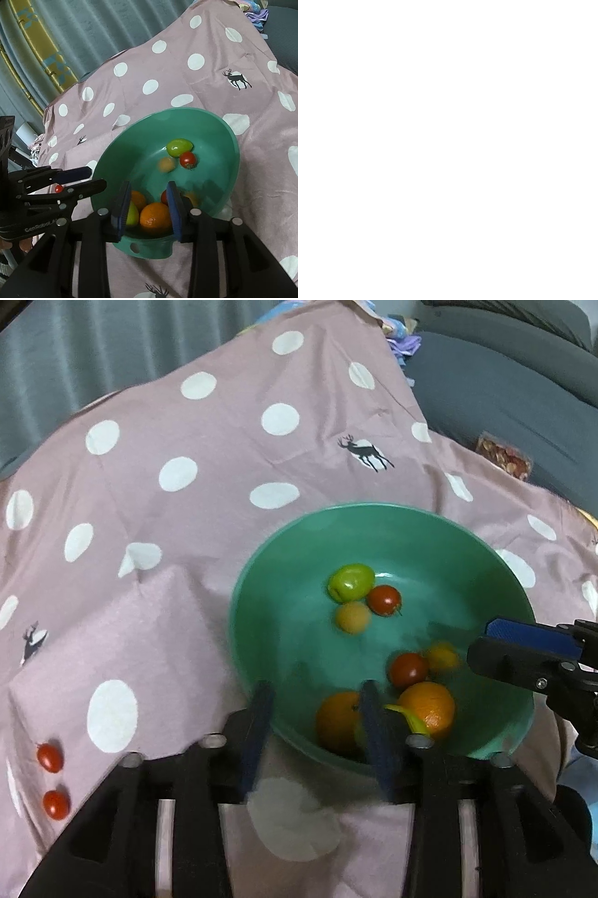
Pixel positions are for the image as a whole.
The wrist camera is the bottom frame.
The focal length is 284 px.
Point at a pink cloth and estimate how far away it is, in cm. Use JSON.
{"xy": [173, 438], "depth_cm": 37.6}
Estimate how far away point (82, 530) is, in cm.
32.7
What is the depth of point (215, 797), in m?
0.058
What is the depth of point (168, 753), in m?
0.183
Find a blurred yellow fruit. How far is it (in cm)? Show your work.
Pixel: (352, 617)
Edge pixels: (334, 618), (371, 618)
Size in pixels = 371 - 334 = 37 px
Actual size ≈ 3.1 cm
Distance from the camera = focal length * actual size / size in pixels = 284 * 3.1 / 37 = 23.8 cm
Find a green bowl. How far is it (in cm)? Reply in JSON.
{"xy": [265, 576], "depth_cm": 20.4}
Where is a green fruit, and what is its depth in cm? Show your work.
Pixel: (351, 582)
Edge pixels: (327, 589), (375, 577)
Size in pixels = sqrt((375 - 327)^2 + (589 - 577)^2) = 49 px
Actual size ≈ 4.5 cm
Distance from the camera = focal length * actual size / size in pixels = 284 * 4.5 / 49 = 26.1 cm
